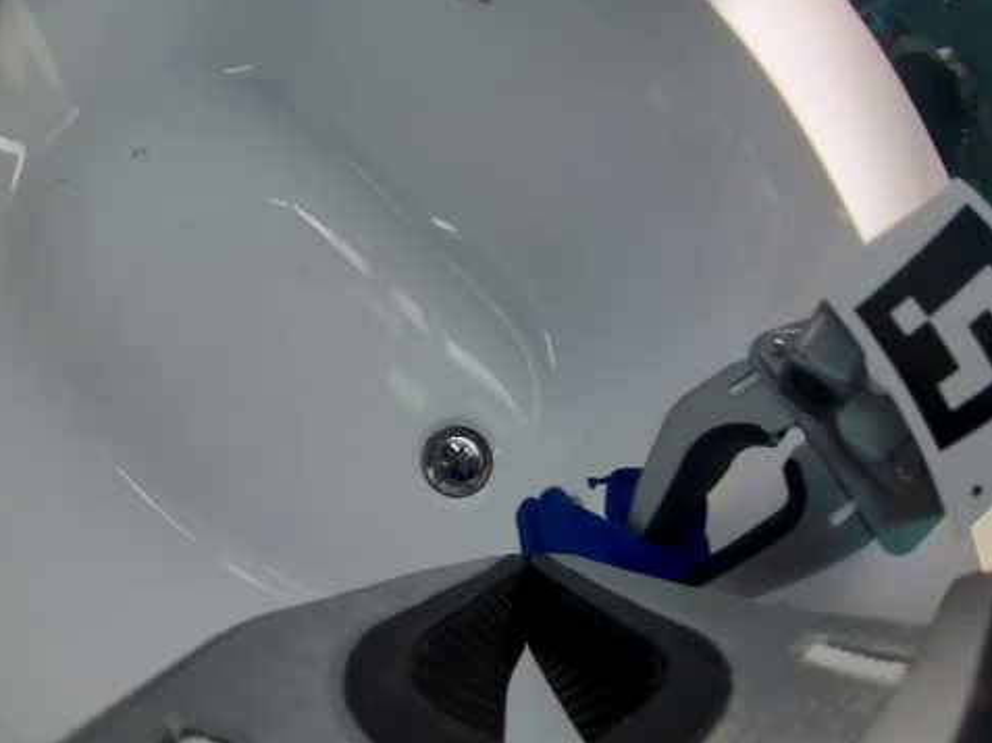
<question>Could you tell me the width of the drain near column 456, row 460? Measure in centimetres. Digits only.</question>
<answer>6.7</answer>
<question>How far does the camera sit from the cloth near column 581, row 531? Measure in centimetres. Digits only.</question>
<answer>14.5</answer>
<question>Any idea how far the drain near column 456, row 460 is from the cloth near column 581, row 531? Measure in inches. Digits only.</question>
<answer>6.7</answer>
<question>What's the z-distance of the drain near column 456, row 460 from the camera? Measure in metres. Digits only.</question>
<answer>0.287</answer>
